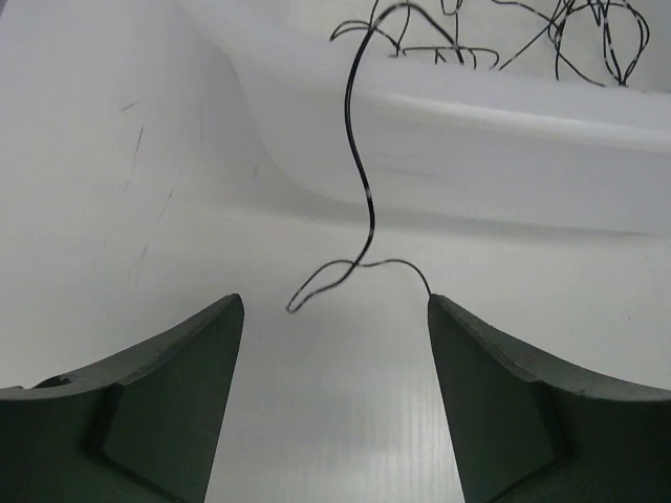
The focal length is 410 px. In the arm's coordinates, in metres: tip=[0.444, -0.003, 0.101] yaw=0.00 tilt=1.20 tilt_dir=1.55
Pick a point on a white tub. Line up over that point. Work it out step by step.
White tub: pixel (459, 141)
Going straight down, the gripper lands at: (329, 337)
Error right in the image ≈ 0.045 m
Error up in the image ≈ 0.056 m
Image right, in the arm's axes = (cos(yaw), sin(yaw)) = (cos(0.00), sin(0.00)) = (1.000, 0.000)
Image up, in the arm's axes = (-sin(yaw), cos(yaw)) = (0.000, 1.000)
Move = error right * image right + error up * image up = 0.045 * (1.000, 0.000) + 0.056 * (0.000, 1.000) = (0.045, 0.056) m
Goal = tip + move = (0.444, -0.003) + (0.045, 0.056) = (0.489, 0.053) m
Length of the move = sqrt(0.045^2 + 0.056^2) = 0.072 m
Already lined up (within 0.02 m)? 0.072 >= 0.02, so no
